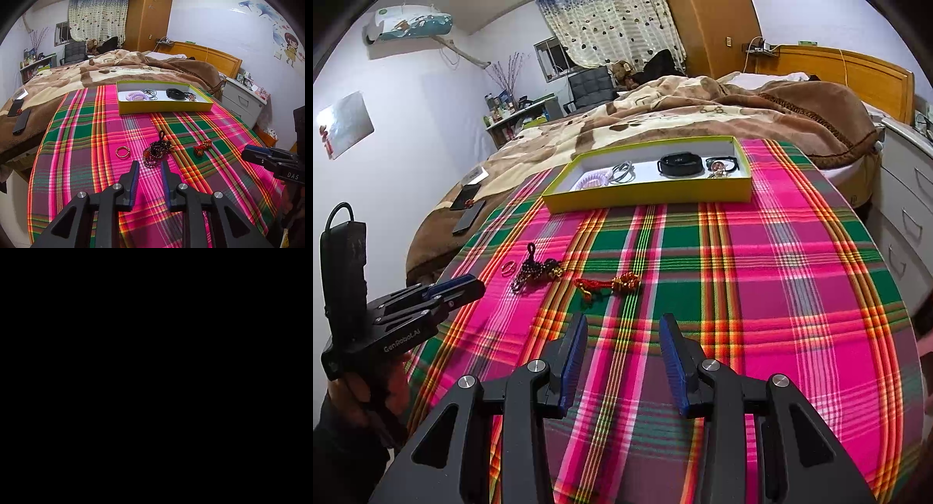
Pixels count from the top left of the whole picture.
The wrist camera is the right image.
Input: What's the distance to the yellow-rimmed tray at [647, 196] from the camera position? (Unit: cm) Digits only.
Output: 27.9
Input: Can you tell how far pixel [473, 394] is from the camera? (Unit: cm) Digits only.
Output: 5.8
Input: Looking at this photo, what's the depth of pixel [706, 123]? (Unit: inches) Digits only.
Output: 25.5
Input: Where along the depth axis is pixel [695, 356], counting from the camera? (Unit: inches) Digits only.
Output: 3.3
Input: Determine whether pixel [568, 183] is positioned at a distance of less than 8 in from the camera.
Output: No.
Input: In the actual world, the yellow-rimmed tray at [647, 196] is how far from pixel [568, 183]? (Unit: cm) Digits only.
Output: 17.0
